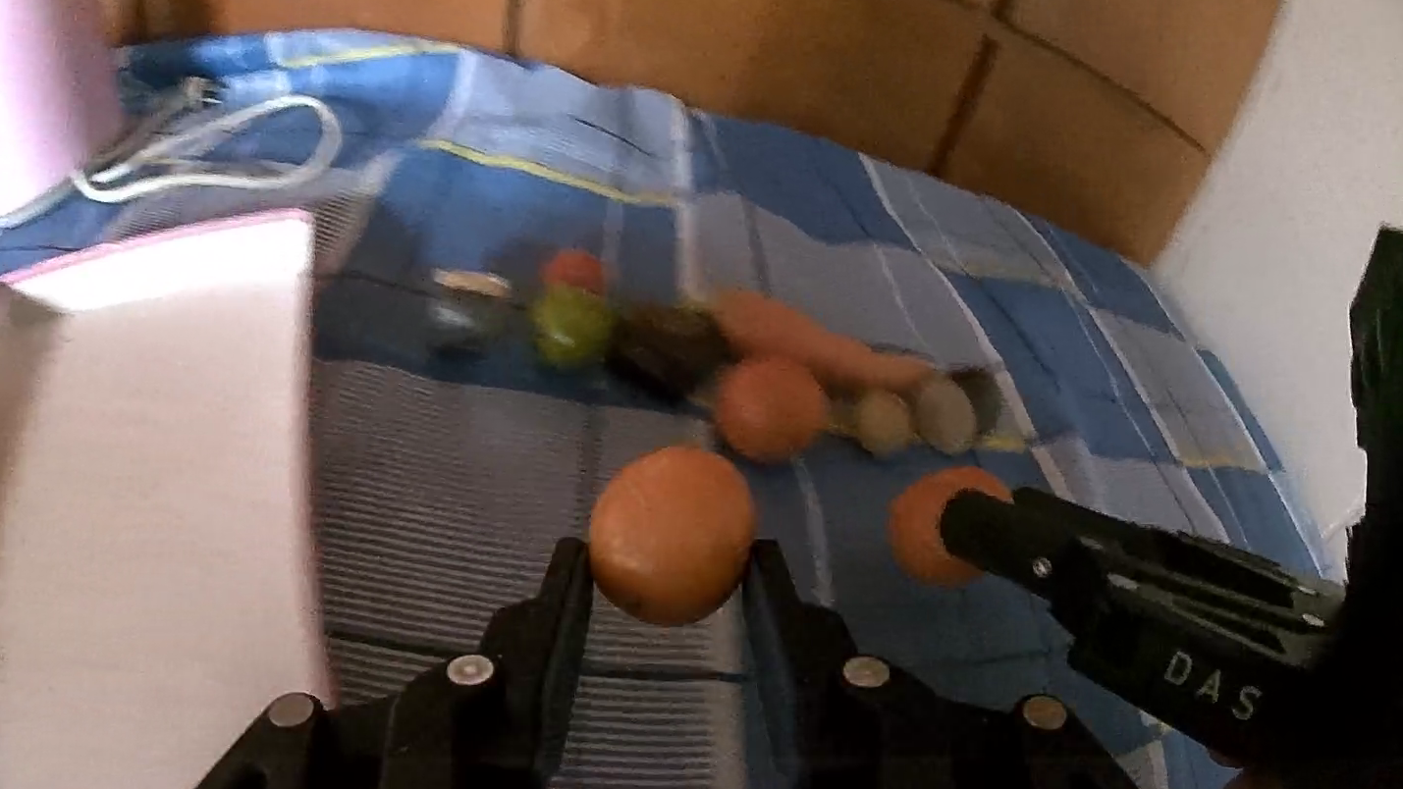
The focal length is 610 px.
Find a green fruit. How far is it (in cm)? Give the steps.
Pixel: (573, 321)
Opposite edges: (559, 367), (579, 288)
Apparent span = sqrt((579 - 559)^2 + (367 - 288)^2) = 81 px
True span: about 3.1 cm
Depth = focal length * true span / apparent span = 610 * 3.1 / 81 = 23.3 cm
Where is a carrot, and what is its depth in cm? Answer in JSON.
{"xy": [759, 326], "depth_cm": 24.8}
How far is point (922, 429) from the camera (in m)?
0.247
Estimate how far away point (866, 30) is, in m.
0.404
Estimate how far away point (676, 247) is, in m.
0.310
